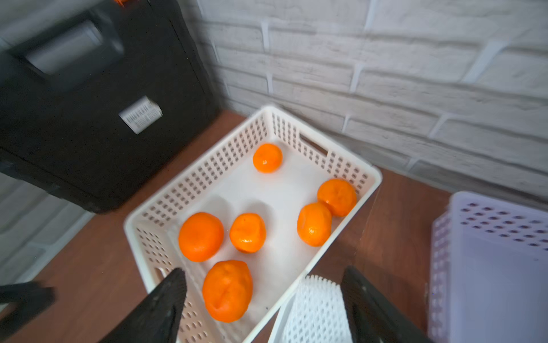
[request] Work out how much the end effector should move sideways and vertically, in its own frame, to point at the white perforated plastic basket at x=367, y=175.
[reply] It's 0.157 metres to the right and 0.054 metres down in the gripper's frame.
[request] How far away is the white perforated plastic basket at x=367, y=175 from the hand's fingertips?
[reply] 0.261 metres in a straight line.
